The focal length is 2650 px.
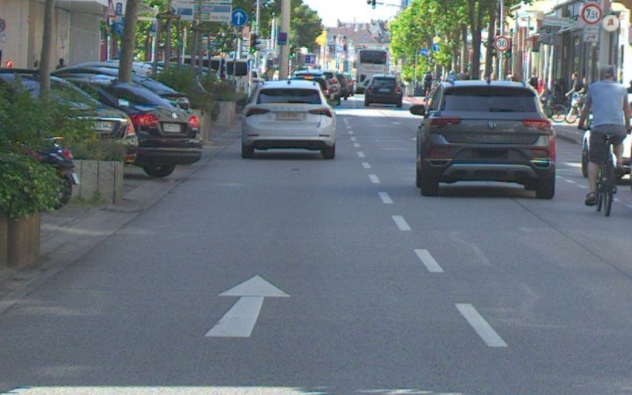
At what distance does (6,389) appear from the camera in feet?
42.2

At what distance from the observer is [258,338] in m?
15.7

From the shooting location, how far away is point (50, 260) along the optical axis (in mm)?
21854

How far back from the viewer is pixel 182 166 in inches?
1597

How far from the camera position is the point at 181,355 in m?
14.6

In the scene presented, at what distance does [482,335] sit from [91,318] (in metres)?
2.51

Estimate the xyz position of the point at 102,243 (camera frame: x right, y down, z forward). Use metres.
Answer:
(-1.97, 0.42, 24.46)

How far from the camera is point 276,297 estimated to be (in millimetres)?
18697

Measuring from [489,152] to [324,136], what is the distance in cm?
1469

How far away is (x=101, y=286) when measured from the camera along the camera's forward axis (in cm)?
1925

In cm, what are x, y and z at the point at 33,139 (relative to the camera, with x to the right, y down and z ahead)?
(-238, -49, 2238)

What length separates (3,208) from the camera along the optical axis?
2074cm

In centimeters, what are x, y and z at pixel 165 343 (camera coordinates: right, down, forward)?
(-86, 83, 1516)

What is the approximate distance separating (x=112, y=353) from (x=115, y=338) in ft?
3.03

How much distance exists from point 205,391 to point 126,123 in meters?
23.5

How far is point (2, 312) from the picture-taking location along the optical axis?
684 inches
